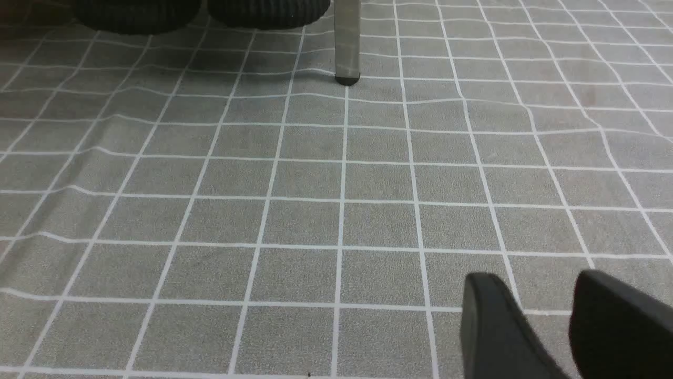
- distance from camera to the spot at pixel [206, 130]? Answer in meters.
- about 0.467 m
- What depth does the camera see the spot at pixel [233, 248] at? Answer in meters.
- about 0.355 m
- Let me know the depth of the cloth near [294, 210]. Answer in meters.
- about 0.383 m
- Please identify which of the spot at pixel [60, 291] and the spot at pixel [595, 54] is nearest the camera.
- the spot at pixel [60, 291]
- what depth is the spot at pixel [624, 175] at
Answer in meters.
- about 0.421 m
